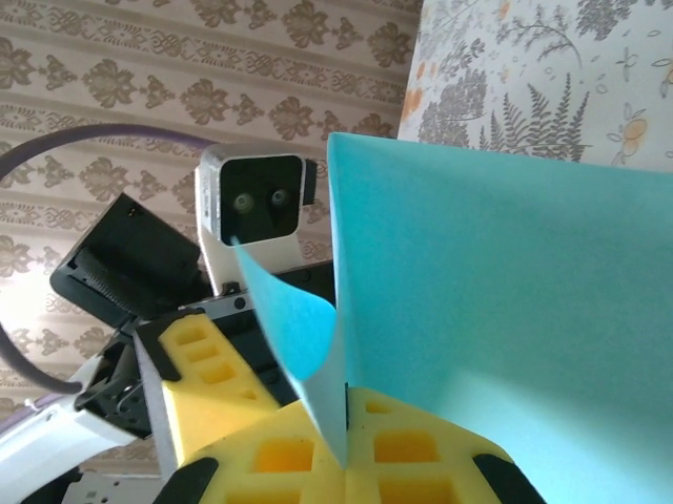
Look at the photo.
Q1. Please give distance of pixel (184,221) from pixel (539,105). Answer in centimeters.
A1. The vector from pixel (184,221) to pixel (539,105) has a length of 53 centimeters.

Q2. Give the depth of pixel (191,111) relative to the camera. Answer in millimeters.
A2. The camera is separated from pixel (191,111) by 615 millimeters.

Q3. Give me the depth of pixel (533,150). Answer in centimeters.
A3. Seen from the camera, pixel (533,150) lies at a depth of 30 centimeters.

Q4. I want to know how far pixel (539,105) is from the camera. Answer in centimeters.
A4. From the viewpoint of this photo, pixel (539,105) is 30 centimeters away.

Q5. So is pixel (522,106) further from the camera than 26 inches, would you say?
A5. No.

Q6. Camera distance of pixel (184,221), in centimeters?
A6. Looking through the camera, pixel (184,221) is about 65 centimeters away.

